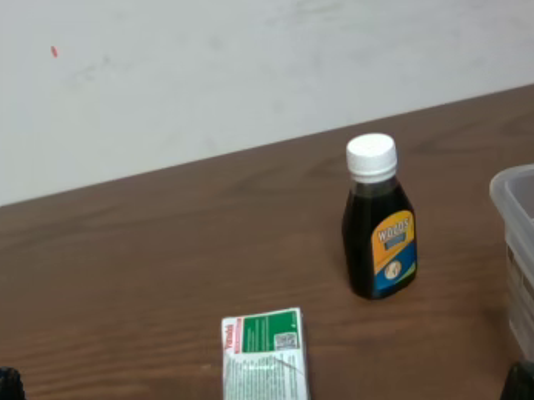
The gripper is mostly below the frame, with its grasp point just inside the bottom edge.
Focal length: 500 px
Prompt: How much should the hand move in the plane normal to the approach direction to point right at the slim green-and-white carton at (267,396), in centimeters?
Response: 0.9 centimeters right, then 13.0 centimeters down

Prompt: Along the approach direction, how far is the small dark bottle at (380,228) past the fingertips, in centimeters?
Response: 21.2 centimeters

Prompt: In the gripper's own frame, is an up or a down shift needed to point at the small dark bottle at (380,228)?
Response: down

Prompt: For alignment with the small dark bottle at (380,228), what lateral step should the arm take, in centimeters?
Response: 8.3 centimeters right

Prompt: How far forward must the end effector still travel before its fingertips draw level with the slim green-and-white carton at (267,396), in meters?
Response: 0.123 meters

